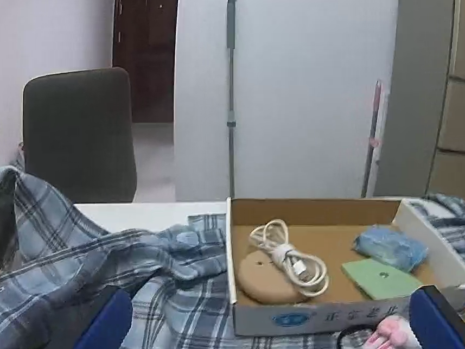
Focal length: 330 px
Question: If the gripper fingers can only open to 7 cm, is the blue tissue pack near (384, 245) too wide to fit between them?
[A] No [B] Yes
Answer: [A] No

Question: For the blue tissue pack near (384, 245) to reach the location of the cardboard box near (324, 227), what distances along the camera's left/right, up/down and forward/back are needed?
[A] 6.0 cm to the right / 1.4 cm up / 7.0 cm forward [B] 6.0 cm to the left / 1.4 cm up / 7.0 cm forward
Answer: [B] 6.0 cm to the left / 1.4 cm up / 7.0 cm forward

